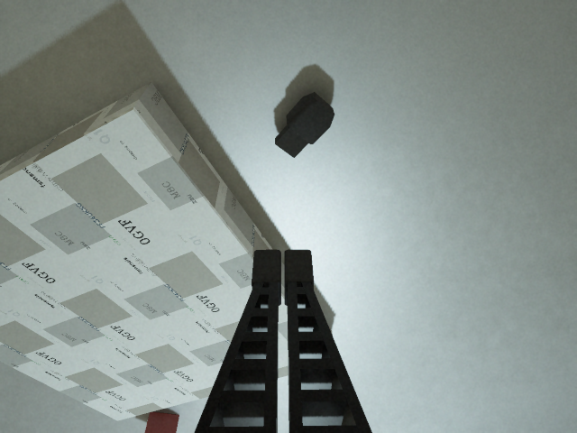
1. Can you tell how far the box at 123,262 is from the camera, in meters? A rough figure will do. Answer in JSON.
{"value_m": 0.23}
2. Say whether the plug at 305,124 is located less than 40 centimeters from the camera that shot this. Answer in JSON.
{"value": true}
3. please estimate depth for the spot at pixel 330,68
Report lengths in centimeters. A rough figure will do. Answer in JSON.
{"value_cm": 19}
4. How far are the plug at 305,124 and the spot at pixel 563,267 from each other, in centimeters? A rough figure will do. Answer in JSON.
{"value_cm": 25}
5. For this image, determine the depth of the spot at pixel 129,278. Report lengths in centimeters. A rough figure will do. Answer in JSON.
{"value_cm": 24}
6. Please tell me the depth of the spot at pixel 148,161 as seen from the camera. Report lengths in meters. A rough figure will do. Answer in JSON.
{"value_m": 0.18}
